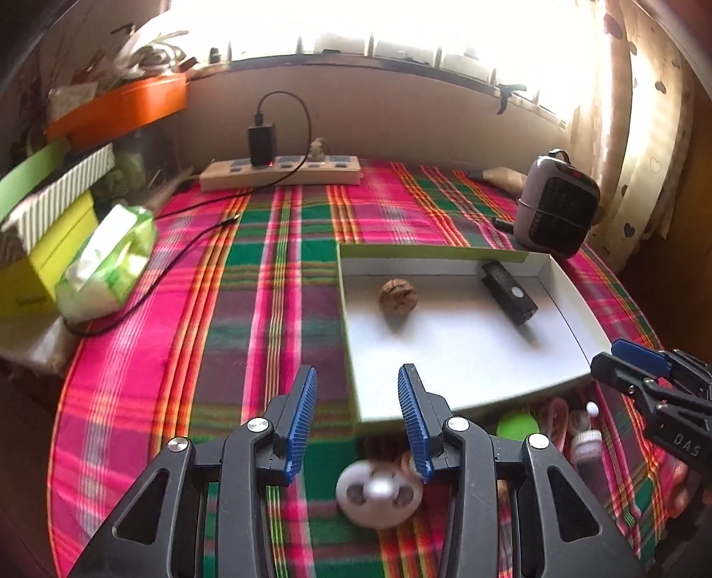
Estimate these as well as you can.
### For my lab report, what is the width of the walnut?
3.0 centimetres

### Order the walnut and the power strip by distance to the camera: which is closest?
The walnut, it seems.

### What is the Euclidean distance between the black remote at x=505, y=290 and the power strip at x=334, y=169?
Roughly 29.2 centimetres.

